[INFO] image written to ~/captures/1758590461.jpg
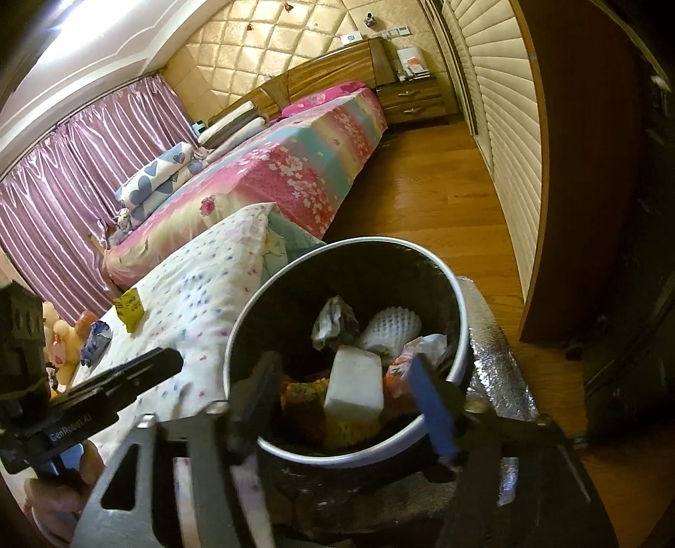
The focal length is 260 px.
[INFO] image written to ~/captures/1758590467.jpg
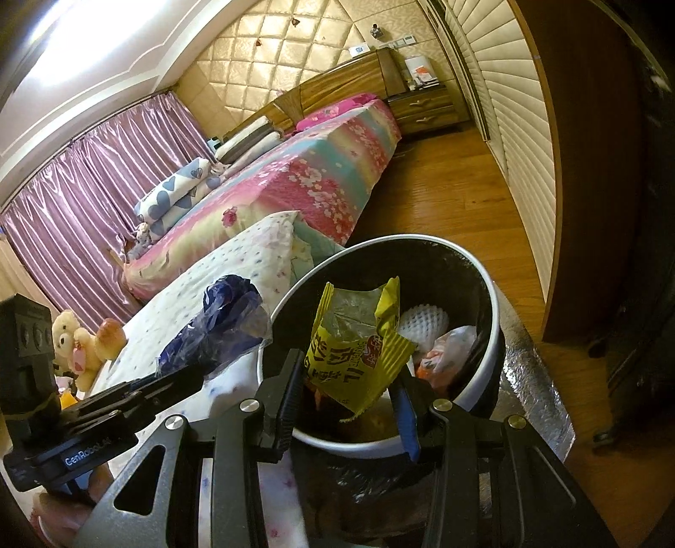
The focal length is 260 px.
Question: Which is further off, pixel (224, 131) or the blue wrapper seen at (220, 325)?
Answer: pixel (224, 131)

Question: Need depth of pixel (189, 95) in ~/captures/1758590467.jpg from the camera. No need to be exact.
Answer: roughly 2.0 meters

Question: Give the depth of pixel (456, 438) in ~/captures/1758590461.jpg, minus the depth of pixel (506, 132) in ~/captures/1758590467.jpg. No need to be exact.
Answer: -0.6 meters

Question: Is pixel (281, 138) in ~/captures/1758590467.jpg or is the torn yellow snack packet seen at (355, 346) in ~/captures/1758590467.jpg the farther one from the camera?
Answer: pixel (281, 138) in ~/captures/1758590467.jpg

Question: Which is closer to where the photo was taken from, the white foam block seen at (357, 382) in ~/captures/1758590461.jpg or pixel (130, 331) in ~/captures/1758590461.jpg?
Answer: the white foam block seen at (357, 382) in ~/captures/1758590461.jpg

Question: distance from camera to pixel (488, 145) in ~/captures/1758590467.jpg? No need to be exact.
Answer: roughly 1.2 meters

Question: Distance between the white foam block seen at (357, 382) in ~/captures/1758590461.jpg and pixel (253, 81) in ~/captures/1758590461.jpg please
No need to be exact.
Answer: roughly 2.9 meters

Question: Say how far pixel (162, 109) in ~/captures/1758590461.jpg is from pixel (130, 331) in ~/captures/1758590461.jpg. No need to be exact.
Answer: roughly 3.1 meters

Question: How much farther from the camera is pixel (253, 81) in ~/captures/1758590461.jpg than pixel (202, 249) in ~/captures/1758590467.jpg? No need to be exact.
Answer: 1.1 meters

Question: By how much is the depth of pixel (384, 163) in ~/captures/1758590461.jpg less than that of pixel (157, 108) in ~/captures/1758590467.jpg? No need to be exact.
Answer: 0.4 meters

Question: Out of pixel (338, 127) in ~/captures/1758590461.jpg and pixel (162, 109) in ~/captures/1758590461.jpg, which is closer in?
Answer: pixel (338, 127) in ~/captures/1758590461.jpg

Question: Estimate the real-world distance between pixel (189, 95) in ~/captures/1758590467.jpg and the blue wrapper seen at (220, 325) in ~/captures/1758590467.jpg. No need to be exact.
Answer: roughly 3.5 meters

